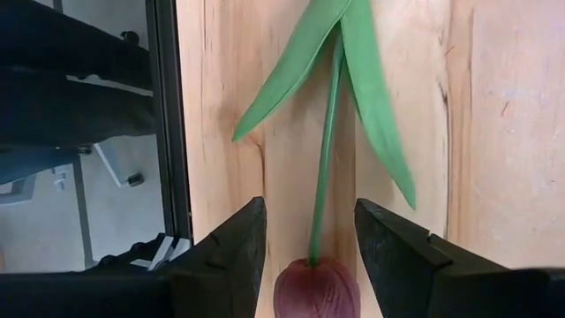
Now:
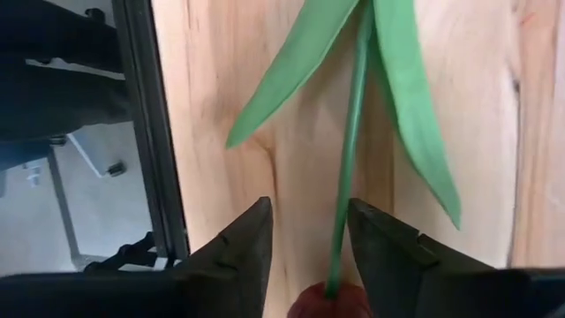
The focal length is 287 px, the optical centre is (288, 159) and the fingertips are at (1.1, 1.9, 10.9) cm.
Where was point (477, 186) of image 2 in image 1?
[421, 176]
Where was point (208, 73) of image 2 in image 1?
[216, 86]
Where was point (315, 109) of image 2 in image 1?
[295, 115]
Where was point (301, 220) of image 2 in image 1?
[283, 205]
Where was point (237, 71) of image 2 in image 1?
[237, 85]
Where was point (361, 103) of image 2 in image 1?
[335, 110]
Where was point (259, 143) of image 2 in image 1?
[253, 140]
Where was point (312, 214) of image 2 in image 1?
[292, 200]
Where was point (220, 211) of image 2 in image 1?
[219, 198]
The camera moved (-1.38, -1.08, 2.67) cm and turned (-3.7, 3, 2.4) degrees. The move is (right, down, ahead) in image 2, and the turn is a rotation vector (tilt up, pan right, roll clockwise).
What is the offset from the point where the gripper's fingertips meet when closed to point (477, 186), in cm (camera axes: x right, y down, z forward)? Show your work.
In image 1: (421, 176)
Lens distortion: small
Corrected for the turn = (421, 176) rotated by (3.7, -3, -2.4) degrees = (403, 152)
Shift in x = 403 − 477 = -74 px
Pixels from centre = 403 − 288 = 115 px
Depth = (focal length × move right − pixels from centre × move ahead) / shift = (287 × (-1.38) − 115 × 2.67) / (-74) = (-396.06 − 307.05) / (-74) = -703.11 / (-74) = 9.5 cm
Right of the camera = (x − centre x) × depth / focal length = (477 − 288) × 9.5 / 287 = 6.3 cm
Down from the camera = (y − centre y) × depth / focal length = (186 − 159) × 9.5 / 287 = 0.9 cm
From the fingertips = (right, down, depth) − fingertips = (6.3, 0.9, 9.5) − (1.1, 1.9, 10.9) = (5.2, -1.0, -1.4) cm
Between the fingers? no
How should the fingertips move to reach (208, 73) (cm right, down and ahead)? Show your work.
In image 1: (216, 86)
Lens distortion: small
Corrected for the turn = (216, 86) rotated by (3.7, -3, -2.4) degrees = (195, 68)
Shift in x = 195 − 208 = -13 px
Pixels from centre = 195 − 288 = -93 px
Depth = (focal length × move right − pixels from centre × move ahead) / shift = (287 × (-1.38) − (-93) × 2.67) / (-13) = (-396.06 − (-248.31)) / (-13) = -147.75 / (-13) = 11.4 cm
Right of the camera = (x − centre x) × depth / focal length = (208 − 288) × 11.4 / 287 = -3.2 cm
Down from the camera = (y − centre y) × depth / focal length = (73 − 159) × 11.4 / 287 = -3.4 cm
From the fingertips = (right, down, depth) − fingertips = (-3.2, -3.4, 11.4) − (1.1, 1.9, 10.9) = (-4.3, -5.3, 0.5) cm
Between the fingers? no
